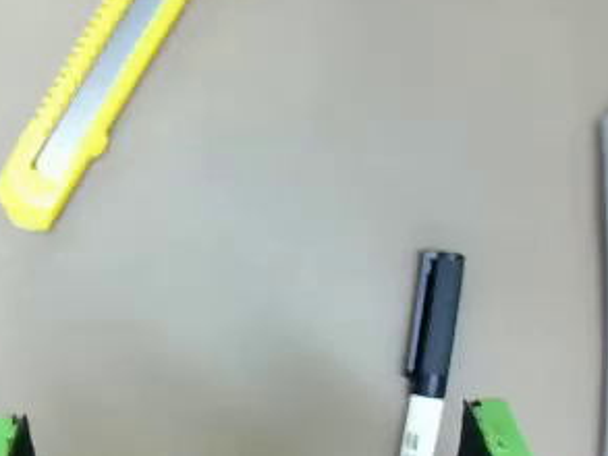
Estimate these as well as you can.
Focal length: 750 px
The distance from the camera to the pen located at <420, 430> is 26 centimetres.
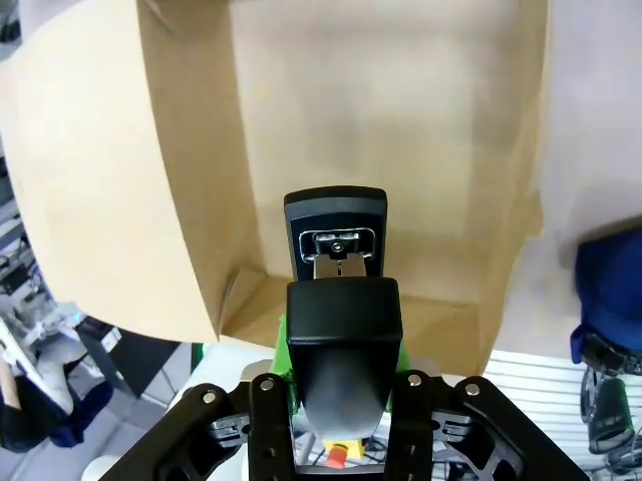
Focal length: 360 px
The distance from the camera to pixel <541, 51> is 11 centimetres.
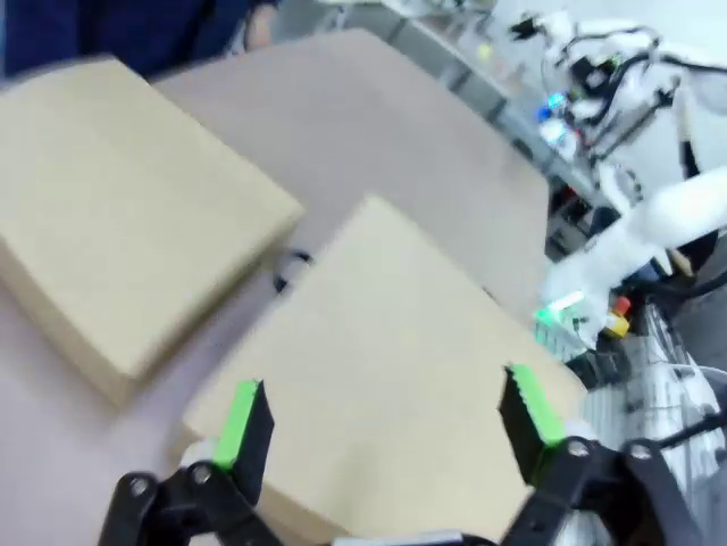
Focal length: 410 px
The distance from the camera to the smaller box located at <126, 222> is 22 centimetres.
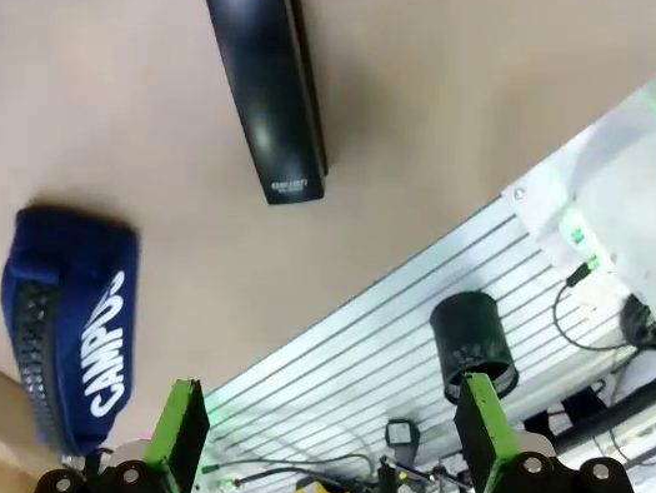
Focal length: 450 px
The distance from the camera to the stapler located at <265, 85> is 17 centimetres.
